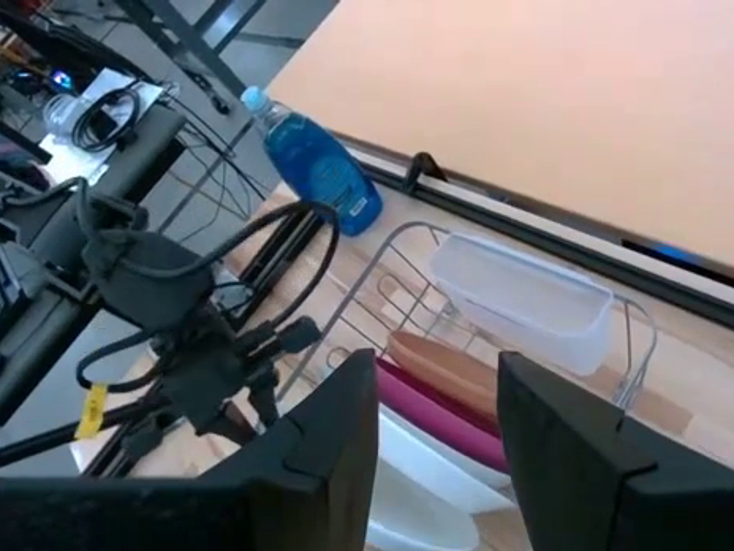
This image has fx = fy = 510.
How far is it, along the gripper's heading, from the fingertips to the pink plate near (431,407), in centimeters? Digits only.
29.1

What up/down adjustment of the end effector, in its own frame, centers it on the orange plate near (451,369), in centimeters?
down 19.3

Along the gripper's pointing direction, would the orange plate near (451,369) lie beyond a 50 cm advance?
No.

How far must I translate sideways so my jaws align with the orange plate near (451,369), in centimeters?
right 4.7

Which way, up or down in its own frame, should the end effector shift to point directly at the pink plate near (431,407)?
down

